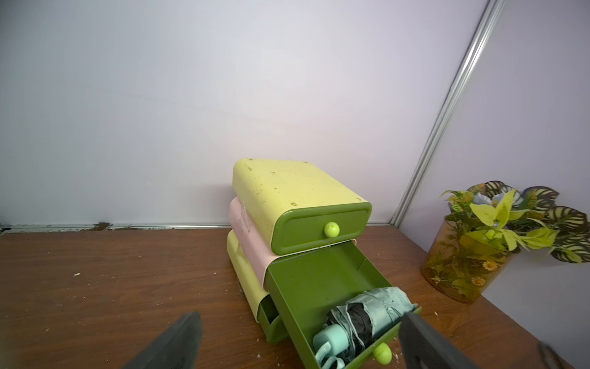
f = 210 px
Which way should the end effector shift to line up with the top drawer knob, left or right?
right
Compute the distance along the gripper's forward axis from the finger tips to the top drawer knob. Answer in millimetres.
198mm
